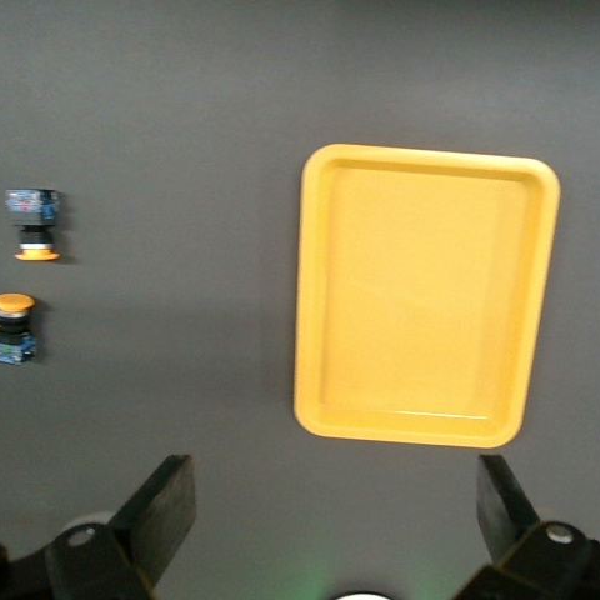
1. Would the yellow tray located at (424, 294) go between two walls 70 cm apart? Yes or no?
yes
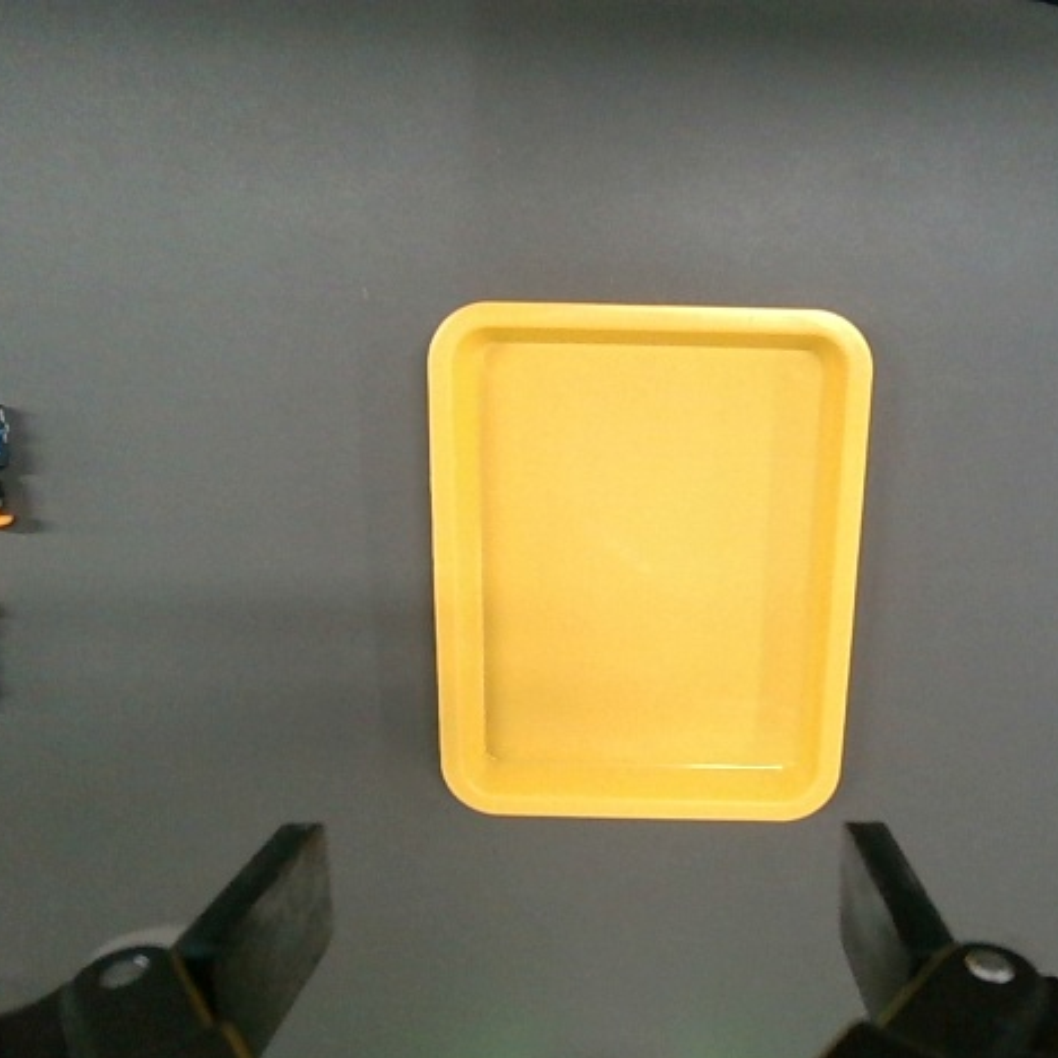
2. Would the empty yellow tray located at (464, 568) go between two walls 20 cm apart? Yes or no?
no
